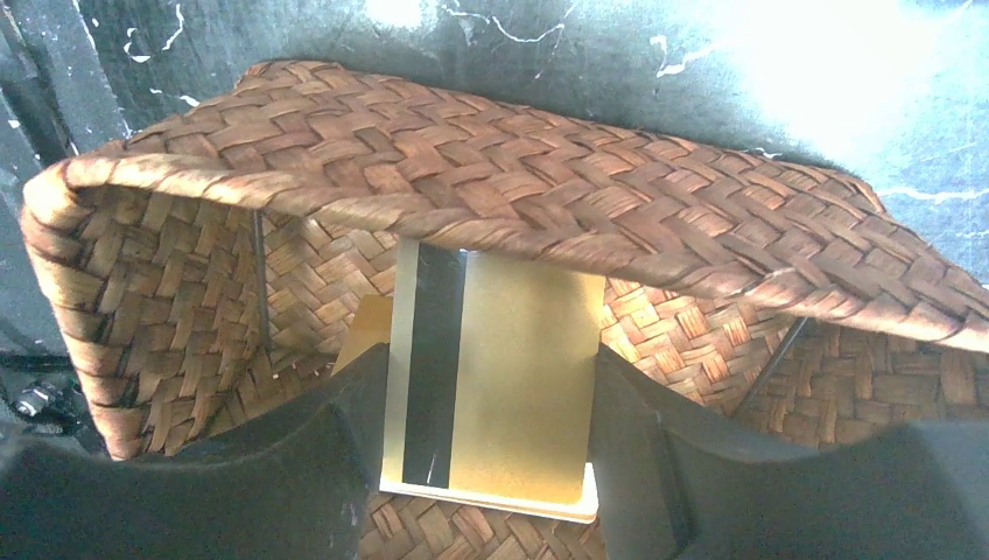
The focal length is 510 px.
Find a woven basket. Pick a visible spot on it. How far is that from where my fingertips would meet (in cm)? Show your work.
Where the fingertips would meet: at (468, 345), depth ≈ 14.9 cm
Woven basket: at (331, 160), depth ≈ 8.9 cm
Forward = object depth - fingertip depth = 8.9 - 14.9 = -6.0 cm
Right of the fingertips ≈ -2.1 cm
Down from the fingertips ≈ -4.0 cm
Straight-line distance = √(forward² + right² + down²) = √((-6.0)² + (-2.1)² + (-4.0)²) = 7.5 cm
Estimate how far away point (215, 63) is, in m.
0.140
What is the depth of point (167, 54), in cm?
14.0
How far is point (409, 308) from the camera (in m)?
0.130
